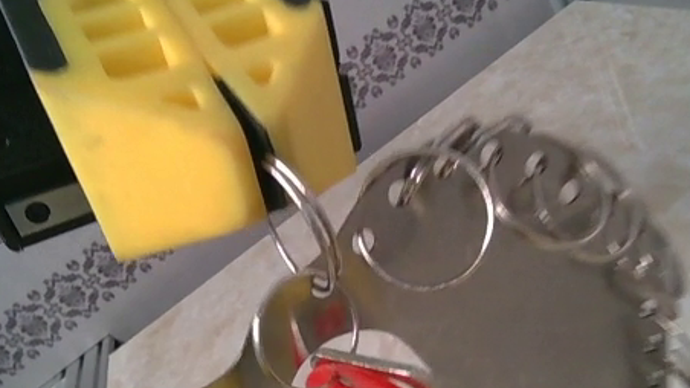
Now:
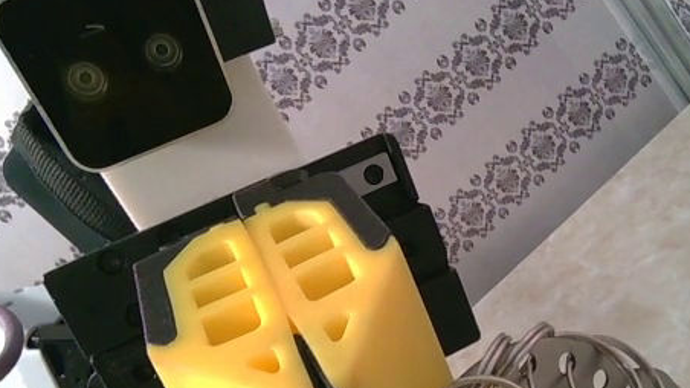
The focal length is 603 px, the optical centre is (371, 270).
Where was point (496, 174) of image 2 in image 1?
[374, 49]
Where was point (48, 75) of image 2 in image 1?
moved
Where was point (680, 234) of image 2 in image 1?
[538, 125]
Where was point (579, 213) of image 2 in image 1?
[449, 99]
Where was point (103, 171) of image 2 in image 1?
out of view
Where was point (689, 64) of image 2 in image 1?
out of view
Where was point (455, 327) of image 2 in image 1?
moved
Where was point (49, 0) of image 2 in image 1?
moved
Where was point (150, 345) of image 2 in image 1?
moved
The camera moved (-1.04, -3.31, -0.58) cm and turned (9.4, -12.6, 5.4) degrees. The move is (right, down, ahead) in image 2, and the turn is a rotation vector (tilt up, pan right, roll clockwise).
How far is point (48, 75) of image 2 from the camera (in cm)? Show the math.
Same point in image 1: it moved, so can't triangulate
Depth ≈ 13.5 cm
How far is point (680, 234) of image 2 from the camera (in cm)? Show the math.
Same point in image 1: (538, 125)
Lens distortion: small
Without the rotation = (538, 125) rotated by (-9.4, 12.6, -5.4) degrees = (674, 196)
Disparity in y = 196 - 234 = -38 px
Pixels from centre = 196 - 270 = -74 px
Depth = (focal length × move down - pixels from centre × move ahead) / disparity = (603 × (-3.31) - (-74) × (-0.58)) / (-38) = (-1995.93 - 42.92) / (-38) = -2038.85 / (-38) = 53.7 cm
